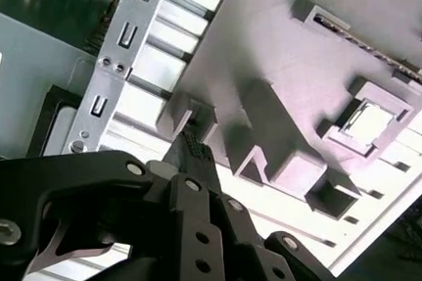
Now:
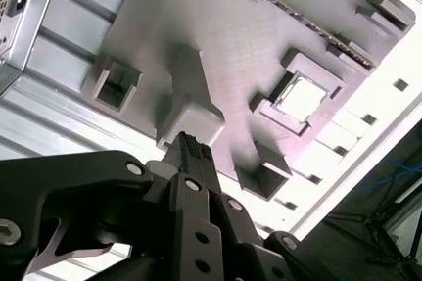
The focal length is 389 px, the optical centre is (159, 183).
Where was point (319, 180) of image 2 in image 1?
[381, 195]
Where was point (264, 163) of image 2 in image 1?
[335, 186]
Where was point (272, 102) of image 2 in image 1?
[340, 127]
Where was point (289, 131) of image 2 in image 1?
[355, 153]
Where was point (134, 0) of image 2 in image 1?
[210, 42]
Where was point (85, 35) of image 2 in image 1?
[162, 76]
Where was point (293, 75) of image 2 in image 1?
[361, 102]
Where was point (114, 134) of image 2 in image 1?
hidden
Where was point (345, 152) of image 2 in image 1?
[407, 168]
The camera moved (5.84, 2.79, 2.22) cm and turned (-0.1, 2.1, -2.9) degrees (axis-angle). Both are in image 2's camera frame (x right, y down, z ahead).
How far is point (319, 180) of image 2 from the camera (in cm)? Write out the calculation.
In image 1: (381, 195)
Lens distortion: small
With the camera's turn undone = (381, 195) rotated by (0.1, -2.1, 2.9) degrees = (362, 205)
Shift in x = 362 - 319 = 43 px
Pixels from centre = 362 - 159 = 203 px
Depth = (focal length × move right - pixels from centre × move ahead) / shift = (389 × 5.84 - 203 × 2.22) / 43 = (2271.76 - 450.66) / 43 = 1821.1 / 43 = 42.4 cm
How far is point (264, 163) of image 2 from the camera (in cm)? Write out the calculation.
In image 1: (335, 186)
Lens distortion: small
With the camera's turn undone = (335, 186) rotated by (0.1, -2.1, 2.9) degrees = (318, 194)
Shift in x = 318 - 264 = 54 px
Pixels from centre = 318 - 159 = 159 px
Depth = (focal length × move right - pixels from centre × move ahead) / shift = (389 × 5.84 - 159 × 2.22) / 54 = (2271.76 - 352.98) / 54 = 1918.78 / 54 = 35.5 cm
